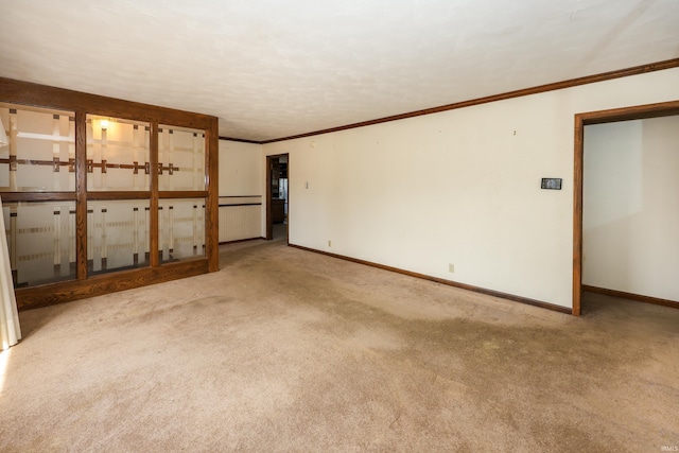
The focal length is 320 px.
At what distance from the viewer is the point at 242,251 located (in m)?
6.48

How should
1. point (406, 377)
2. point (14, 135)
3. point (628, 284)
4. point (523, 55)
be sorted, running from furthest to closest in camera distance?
point (628, 284) → point (14, 135) → point (523, 55) → point (406, 377)

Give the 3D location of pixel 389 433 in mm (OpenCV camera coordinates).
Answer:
(277, 1137, 1752)

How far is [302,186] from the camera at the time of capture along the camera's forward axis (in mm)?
6746

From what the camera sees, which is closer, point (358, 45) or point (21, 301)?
point (358, 45)

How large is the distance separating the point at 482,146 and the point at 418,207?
1.19 metres

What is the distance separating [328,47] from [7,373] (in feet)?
11.1

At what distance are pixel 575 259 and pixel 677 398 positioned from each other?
1.55 m

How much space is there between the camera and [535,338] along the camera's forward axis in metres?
2.88

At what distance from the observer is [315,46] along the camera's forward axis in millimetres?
2568

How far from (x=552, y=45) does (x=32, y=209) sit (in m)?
5.35

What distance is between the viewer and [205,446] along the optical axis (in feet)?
5.43

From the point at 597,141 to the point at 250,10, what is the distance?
4.47m

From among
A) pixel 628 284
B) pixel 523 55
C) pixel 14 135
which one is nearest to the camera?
pixel 523 55

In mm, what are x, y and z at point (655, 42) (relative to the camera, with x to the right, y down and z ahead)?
(2480, -1442, 2506)

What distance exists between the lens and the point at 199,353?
101 inches

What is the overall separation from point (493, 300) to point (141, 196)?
474 cm

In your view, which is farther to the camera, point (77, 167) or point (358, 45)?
point (77, 167)

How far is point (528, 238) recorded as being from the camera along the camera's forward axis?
371 cm

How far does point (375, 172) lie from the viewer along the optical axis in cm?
530

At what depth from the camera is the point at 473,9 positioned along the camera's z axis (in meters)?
2.05

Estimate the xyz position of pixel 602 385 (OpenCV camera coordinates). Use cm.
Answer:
(181, 110, 220)
